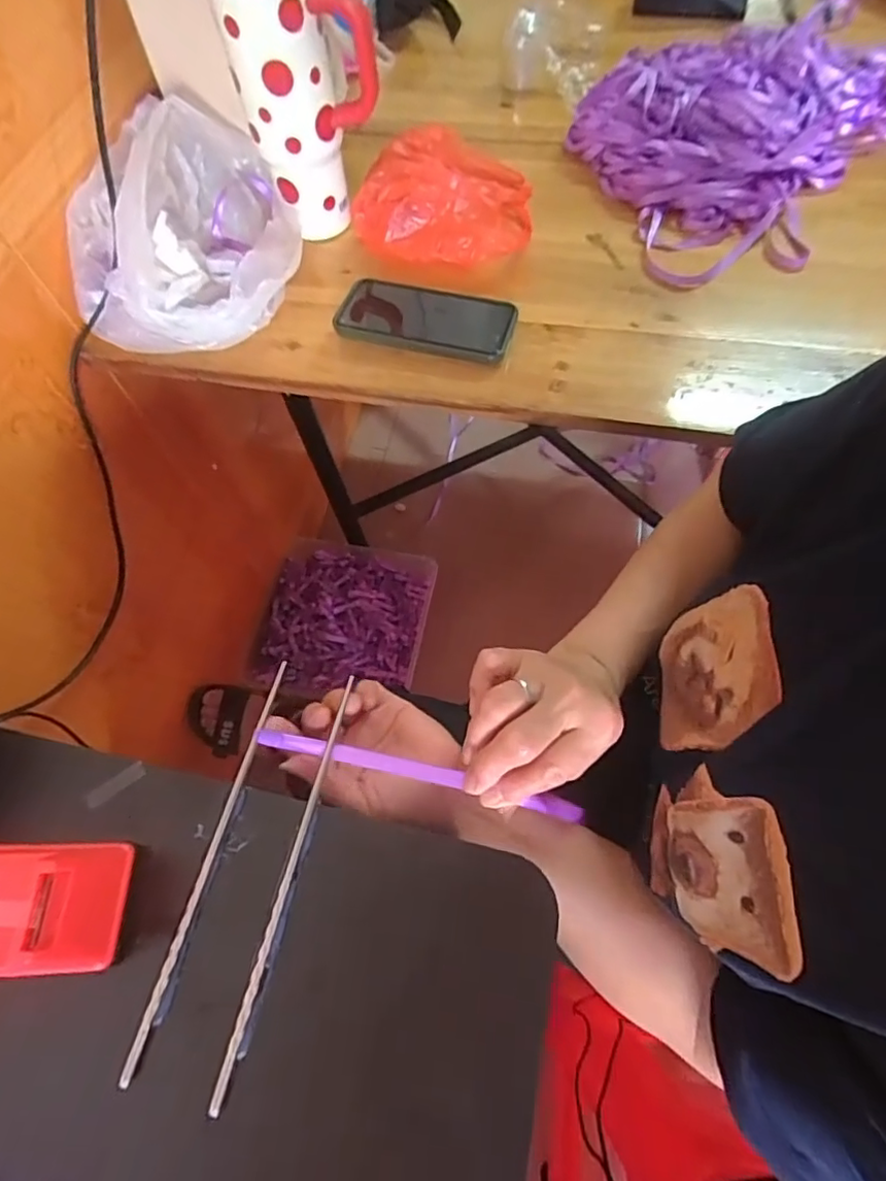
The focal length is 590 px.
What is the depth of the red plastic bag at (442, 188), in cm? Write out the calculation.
Edges: (353, 197), (531, 197)
Physical size ~ 18.2 cm
Apparent size = 531 - 353 = 178 px
Depth = focal length * physical size / apparent size = 590 * 18.2 / 178 = 60.3 cm
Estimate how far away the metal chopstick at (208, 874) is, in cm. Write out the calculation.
Edges: (285, 667), (124, 1091)
Physical size ~ 26.5 cm
Apparent size = sqrt((285 - 124)**2 + (1091 - 667)**2) = 454 px
Depth = focal length * physical size / apparent size = 590 * 26.5 / 454 = 34.4 cm
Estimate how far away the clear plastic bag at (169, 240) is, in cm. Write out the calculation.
Edges: (175, 94), (175, 354)
Physical size ~ 24.8 cm
Apparent size = 354 - 94 = 260 px
Depth = focal length * physical size / apparent size = 590 * 24.8 / 260 = 56.3 cm
